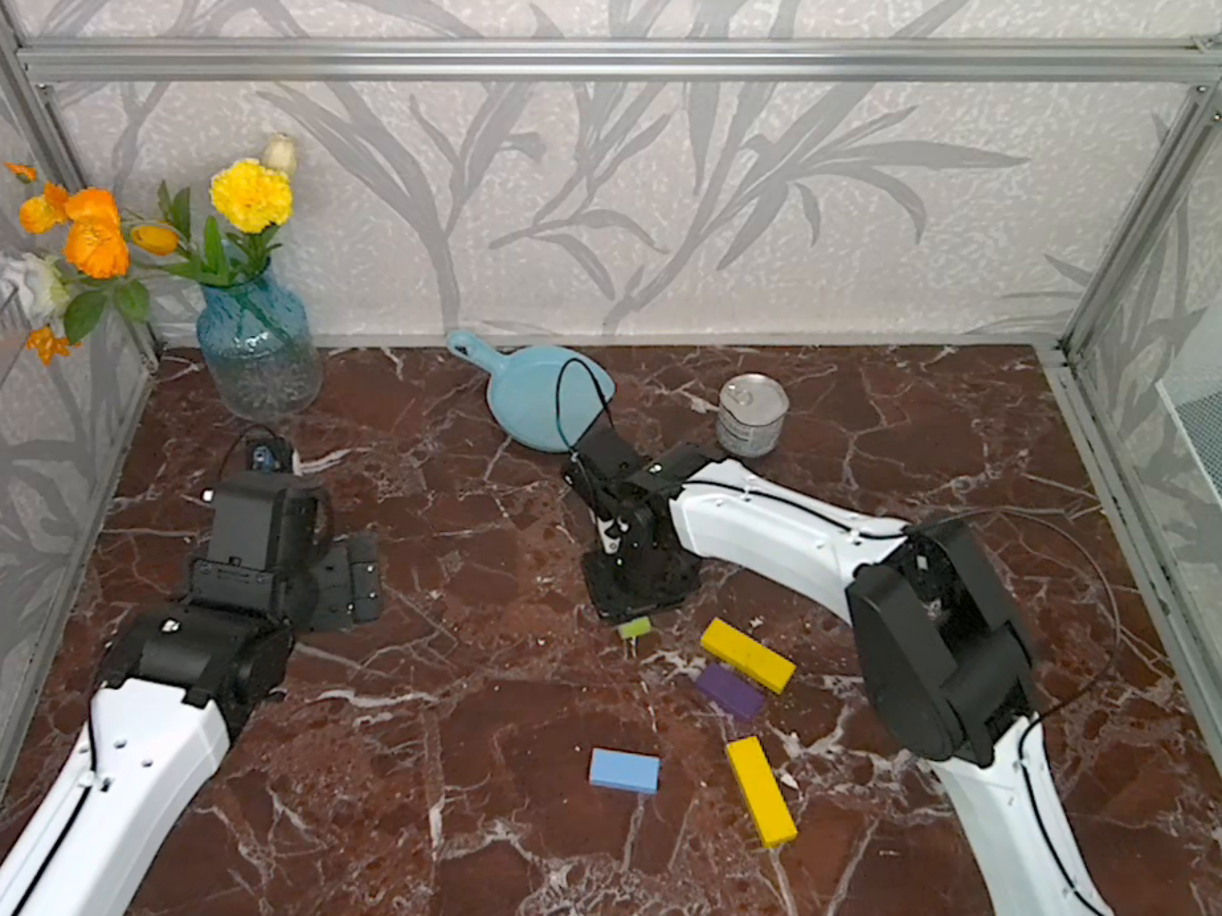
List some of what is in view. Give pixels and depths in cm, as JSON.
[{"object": "blue glass vase", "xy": [260, 346], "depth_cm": 107.4}, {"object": "orange yellow flower bouquet", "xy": [106, 262], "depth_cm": 80.9}]
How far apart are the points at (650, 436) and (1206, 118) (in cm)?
65.8
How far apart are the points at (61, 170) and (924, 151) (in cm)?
93.0
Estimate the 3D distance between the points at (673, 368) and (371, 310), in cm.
39.0
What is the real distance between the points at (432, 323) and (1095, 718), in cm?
85.8
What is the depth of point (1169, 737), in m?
0.909
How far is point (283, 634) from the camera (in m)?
0.589
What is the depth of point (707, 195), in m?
1.116
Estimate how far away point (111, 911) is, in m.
0.463
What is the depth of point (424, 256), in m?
1.179
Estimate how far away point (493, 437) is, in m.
1.138
